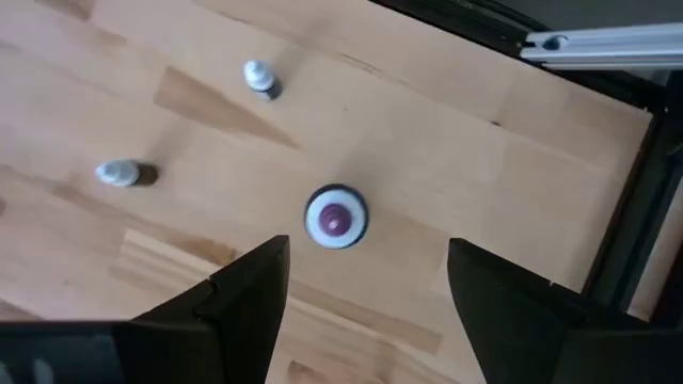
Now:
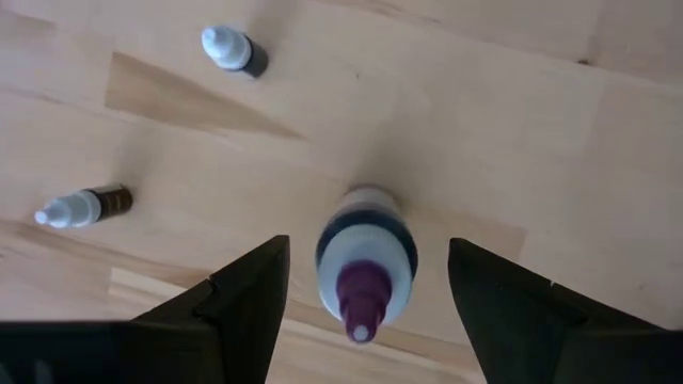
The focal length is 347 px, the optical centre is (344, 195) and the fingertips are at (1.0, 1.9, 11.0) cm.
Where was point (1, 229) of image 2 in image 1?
[41, 186]
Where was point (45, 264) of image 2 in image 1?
[71, 218]
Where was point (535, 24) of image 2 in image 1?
[466, 94]
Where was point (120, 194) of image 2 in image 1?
[151, 169]
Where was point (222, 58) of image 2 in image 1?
[255, 81]
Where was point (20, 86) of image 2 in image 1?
[88, 79]
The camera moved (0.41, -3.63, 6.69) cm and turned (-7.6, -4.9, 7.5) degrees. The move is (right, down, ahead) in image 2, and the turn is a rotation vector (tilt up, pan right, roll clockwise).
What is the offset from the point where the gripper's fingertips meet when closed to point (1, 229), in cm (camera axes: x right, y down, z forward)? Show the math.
In image 1: (41, 186)
Lens distortion: small
Without the rotation = (41, 186) rotated by (7.6, 4.9, -7.5) degrees = (87, 177)
Disparity in x = 87 - 1 = 86 px
Pixels from centre = 87 - 344 = -257 px
Depth = (focal length · move right - pixels from centre · move ahead) / disparity = (347 · 0.41 - (-257) · 6.69) / 86 = (142.27 - (-1719.33)) / 86 = 1861.6 / 86 = 21.6 cm
Right of the camera ≈ -21.6 cm
Down from the camera ≈ 2.2 cm
From the fingertips = (right, down, depth) - fingertips = (-21.6, 2.2, 21.6) - (1.0, 1.9, 11.0) = (-22.6, 0.3, 10.6) cm
Would closing now pinch that exact spot? no
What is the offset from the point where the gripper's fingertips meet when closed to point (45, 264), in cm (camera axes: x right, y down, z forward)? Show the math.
In image 1: (71, 218)
Lens distortion: small
Without the rotation = (71, 218) rotated by (7.6, 4.9, -7.5) degrees = (120, 203)
Disparity in x = 120 - 45 = 75 px
Pixels from centre = 120 - 344 = -224 px
Depth = (focal length · move right - pixels from centre · move ahead) / disparity = (347 · 0.41 - (-224) · 6.69) / 75 = (142.27 - (-1498.56)) / 75 = 1640.83 / 75 = 21.9 cm
Right of the camera ≈ -19.2 cm
Down from the camera ≈ 4.4 cm
From the fingertips = (right, down, depth) - fingertips = (-19.2, 4.4, 21.9) - (1.0, 1.9, 11.0) = (-20.2, 2.5, 10.9) cm
Would closing now pinch that exact spot? no
